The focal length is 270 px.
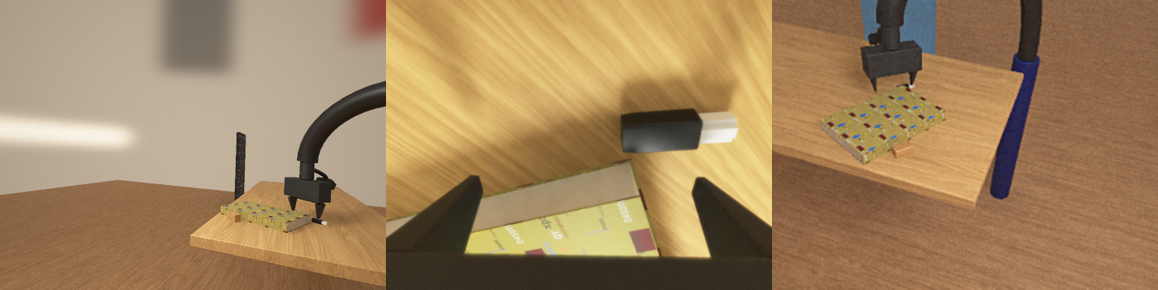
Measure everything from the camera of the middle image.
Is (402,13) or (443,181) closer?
(402,13)

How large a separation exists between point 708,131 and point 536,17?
84 millimetres

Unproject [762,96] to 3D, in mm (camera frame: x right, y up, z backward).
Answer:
(80, 21, -117)

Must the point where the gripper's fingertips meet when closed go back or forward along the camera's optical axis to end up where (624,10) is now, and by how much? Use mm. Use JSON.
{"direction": "back", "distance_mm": 22}

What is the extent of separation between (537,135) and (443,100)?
4.6cm

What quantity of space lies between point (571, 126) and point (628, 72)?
0.036 meters

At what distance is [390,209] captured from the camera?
0.169 m

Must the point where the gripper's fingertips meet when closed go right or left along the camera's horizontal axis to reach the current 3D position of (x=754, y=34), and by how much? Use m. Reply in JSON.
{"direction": "right", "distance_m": 0.063}

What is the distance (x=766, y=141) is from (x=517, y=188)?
0.130 metres

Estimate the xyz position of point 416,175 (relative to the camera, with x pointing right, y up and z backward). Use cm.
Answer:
(-9.1, -1.7, -15.1)

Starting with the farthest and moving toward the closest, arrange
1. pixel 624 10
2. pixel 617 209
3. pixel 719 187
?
pixel 719 187 > pixel 617 209 > pixel 624 10

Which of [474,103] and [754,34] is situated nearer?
[754,34]

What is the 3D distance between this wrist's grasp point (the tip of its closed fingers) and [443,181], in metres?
0.086

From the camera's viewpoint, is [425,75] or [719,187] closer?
[425,75]

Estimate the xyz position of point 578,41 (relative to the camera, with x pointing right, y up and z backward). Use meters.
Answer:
(0.000, 0.041, -0.107)

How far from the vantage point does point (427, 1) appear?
100 millimetres

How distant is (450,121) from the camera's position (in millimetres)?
130

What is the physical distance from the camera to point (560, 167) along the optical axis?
14.4 centimetres

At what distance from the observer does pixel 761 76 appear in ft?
0.367

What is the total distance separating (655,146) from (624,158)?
0.078 ft

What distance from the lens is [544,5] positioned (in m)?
0.100

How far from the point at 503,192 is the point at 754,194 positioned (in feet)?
0.462

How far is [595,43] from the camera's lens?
0.107m

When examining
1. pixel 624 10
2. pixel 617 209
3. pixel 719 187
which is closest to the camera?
pixel 624 10

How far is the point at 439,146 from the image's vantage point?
139mm

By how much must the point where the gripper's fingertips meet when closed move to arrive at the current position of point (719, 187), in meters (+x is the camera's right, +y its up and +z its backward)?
(0.074, -0.005, -0.026)

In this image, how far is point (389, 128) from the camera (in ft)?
0.438
